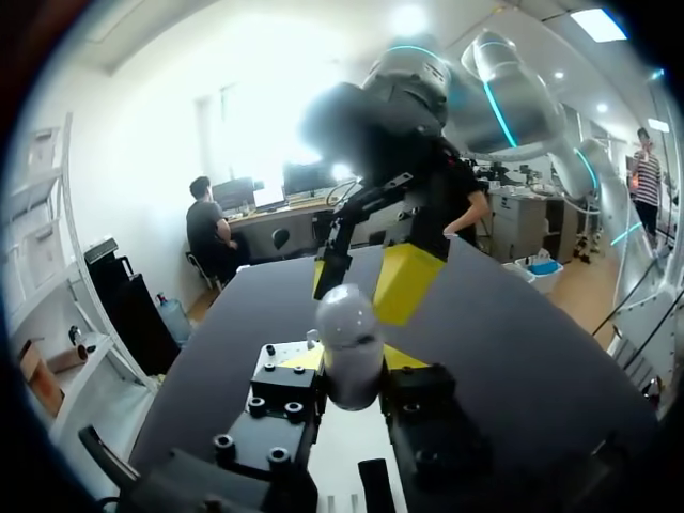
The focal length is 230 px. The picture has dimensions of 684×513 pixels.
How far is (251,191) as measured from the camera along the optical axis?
87.95 inches

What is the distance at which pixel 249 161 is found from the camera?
2.404 metres

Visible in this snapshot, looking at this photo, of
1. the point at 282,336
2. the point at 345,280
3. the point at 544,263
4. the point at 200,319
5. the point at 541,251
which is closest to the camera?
the point at 282,336

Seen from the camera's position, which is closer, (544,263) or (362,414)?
(362,414)

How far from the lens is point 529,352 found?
0.209 metres

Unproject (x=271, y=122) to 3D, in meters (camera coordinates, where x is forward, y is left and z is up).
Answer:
(2.235, 0.975, 1.693)

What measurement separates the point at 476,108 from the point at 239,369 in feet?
1.520

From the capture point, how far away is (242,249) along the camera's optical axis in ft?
6.430

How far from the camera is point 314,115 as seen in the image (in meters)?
0.130

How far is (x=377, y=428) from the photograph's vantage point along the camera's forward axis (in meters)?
0.173

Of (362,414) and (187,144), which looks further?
(187,144)

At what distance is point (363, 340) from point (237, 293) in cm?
50.7

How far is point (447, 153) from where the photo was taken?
12.1 centimetres

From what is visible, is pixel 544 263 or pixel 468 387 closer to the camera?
pixel 468 387

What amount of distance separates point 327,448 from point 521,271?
58.52 inches

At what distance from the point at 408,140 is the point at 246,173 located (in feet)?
9.449

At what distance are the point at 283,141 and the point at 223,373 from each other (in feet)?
8.858

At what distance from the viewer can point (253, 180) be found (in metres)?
2.215

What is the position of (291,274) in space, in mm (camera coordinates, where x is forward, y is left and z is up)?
(556, 154, -32)

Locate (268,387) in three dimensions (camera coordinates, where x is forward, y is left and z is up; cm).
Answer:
(6.6, 2.9, -4.4)

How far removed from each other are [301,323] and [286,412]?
0.310 meters

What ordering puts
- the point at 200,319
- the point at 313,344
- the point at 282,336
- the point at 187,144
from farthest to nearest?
the point at 187,144, the point at 200,319, the point at 282,336, the point at 313,344

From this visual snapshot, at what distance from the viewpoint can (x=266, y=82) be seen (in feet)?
6.556
